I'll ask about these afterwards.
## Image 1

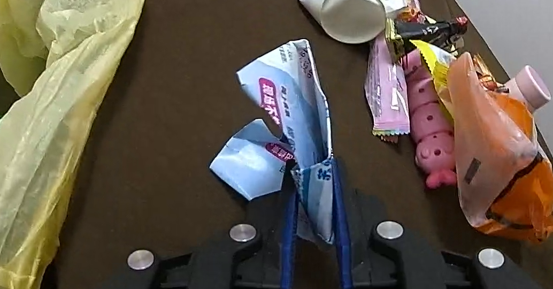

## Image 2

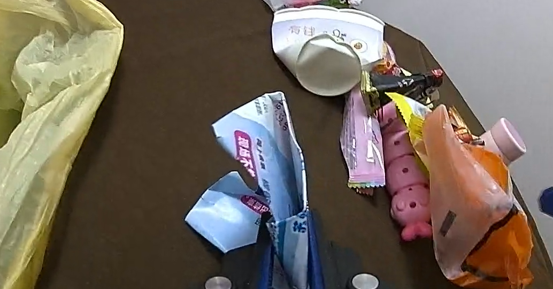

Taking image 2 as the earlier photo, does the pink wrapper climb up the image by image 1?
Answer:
yes
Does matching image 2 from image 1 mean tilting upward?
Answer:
yes
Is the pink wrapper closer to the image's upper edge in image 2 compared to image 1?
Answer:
no
